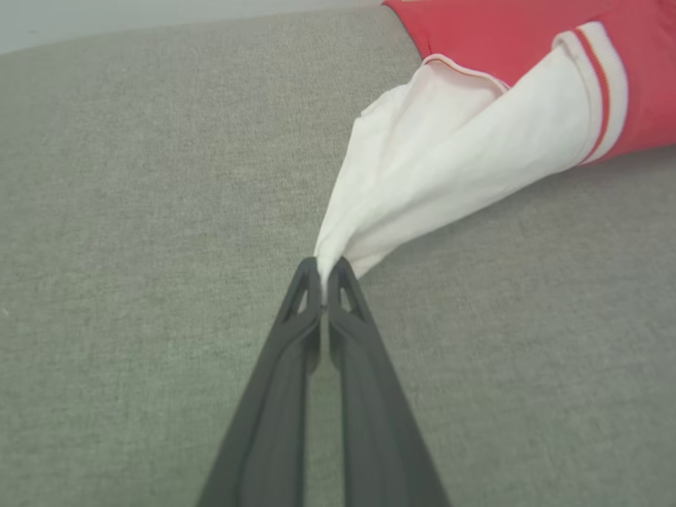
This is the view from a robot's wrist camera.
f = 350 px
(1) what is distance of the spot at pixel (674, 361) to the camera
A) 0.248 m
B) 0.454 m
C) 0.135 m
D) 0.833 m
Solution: C
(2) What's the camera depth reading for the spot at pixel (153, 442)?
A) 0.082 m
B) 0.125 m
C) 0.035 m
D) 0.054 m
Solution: B
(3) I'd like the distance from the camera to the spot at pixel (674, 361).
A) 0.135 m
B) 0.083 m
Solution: A
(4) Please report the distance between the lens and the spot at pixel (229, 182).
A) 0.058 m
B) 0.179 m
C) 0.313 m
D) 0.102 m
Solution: B
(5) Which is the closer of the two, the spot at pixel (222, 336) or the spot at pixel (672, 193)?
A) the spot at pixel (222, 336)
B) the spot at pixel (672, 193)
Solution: A
